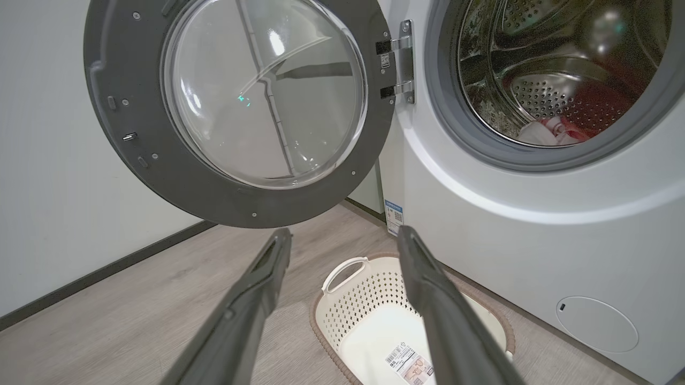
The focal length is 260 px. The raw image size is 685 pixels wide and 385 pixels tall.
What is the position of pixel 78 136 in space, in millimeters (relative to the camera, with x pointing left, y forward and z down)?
(792, 749, -170)

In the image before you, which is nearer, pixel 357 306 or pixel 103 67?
pixel 103 67

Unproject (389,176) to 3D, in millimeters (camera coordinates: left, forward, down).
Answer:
(-121, 655, -41)

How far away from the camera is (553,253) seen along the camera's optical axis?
406 mm

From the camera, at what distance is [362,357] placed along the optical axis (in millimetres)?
499

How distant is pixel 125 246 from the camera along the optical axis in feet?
3.059

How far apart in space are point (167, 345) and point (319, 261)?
16.73 inches

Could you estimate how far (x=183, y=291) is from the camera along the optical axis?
0.774m

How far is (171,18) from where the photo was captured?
0.304 metres

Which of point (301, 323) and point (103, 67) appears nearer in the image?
point (103, 67)

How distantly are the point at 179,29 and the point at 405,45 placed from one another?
347 mm

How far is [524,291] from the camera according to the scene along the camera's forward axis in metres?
0.483

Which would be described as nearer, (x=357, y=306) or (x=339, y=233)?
(x=357, y=306)

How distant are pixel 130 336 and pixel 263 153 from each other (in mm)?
663

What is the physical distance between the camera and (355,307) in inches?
21.50

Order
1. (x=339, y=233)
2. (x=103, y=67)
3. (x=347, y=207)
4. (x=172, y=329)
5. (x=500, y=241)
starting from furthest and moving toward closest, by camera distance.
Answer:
(x=347, y=207), (x=339, y=233), (x=172, y=329), (x=500, y=241), (x=103, y=67)

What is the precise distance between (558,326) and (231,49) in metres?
0.695

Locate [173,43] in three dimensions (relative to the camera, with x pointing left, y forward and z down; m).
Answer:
(0.207, 0.310, -0.184)

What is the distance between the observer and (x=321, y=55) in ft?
1.220

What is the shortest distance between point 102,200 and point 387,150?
0.945 meters

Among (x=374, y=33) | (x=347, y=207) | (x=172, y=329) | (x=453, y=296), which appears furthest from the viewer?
(x=347, y=207)

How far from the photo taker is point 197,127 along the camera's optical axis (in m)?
0.358

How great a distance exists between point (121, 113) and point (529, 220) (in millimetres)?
611
